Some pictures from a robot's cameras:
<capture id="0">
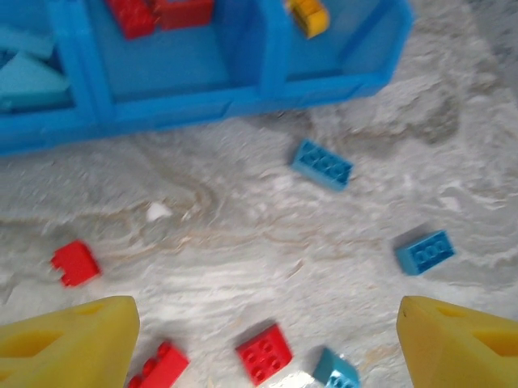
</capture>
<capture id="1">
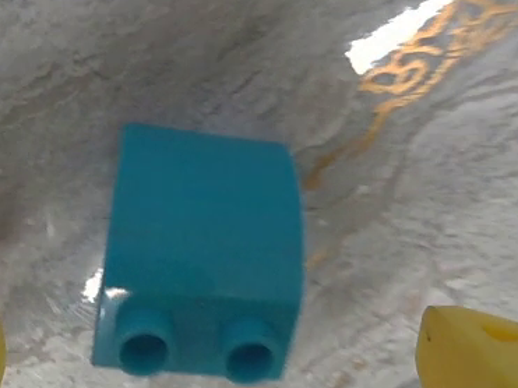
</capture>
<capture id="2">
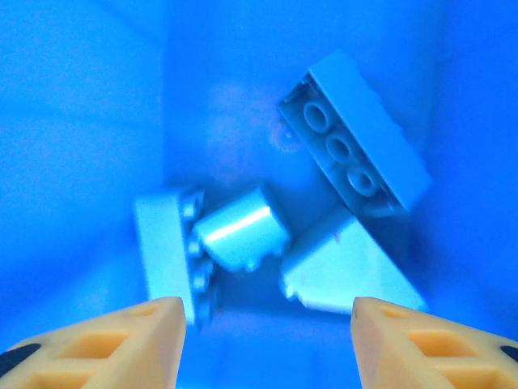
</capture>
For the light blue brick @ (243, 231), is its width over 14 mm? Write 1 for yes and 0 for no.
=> 1
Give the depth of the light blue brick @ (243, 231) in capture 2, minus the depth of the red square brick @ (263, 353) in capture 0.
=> -147 mm
